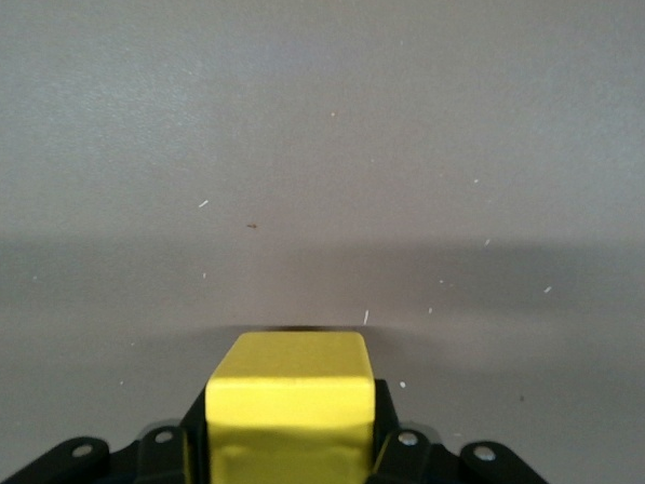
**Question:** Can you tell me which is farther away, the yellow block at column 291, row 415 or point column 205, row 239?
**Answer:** Point column 205, row 239.

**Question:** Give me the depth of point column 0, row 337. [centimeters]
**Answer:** 19.6 centimeters.

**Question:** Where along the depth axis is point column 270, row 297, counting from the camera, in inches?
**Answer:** 7.5 inches.

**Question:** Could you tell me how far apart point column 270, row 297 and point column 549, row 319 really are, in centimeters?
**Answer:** 12.7 centimeters.

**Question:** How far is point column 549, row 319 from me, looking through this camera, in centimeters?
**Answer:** 18.7 centimeters.

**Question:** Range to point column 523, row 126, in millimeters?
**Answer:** 176 millimeters.

